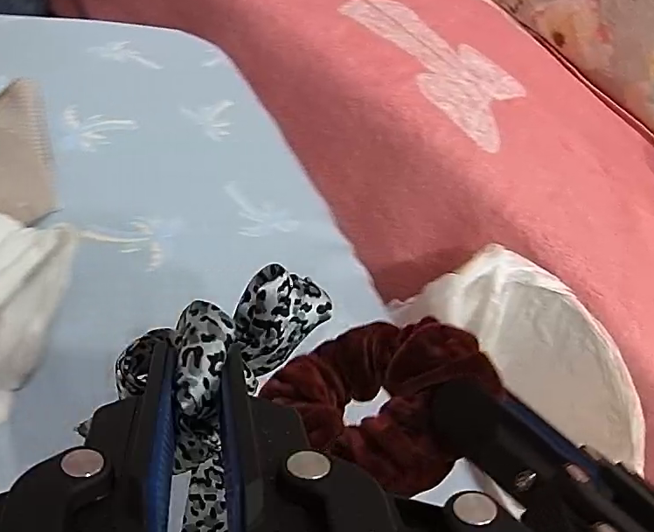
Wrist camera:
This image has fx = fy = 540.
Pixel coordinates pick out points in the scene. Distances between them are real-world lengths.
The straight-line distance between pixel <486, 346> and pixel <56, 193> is 40.3 cm.
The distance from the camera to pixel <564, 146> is 62.7 cm.
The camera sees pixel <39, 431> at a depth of 19.0 cm.
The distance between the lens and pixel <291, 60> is 46.9 cm.
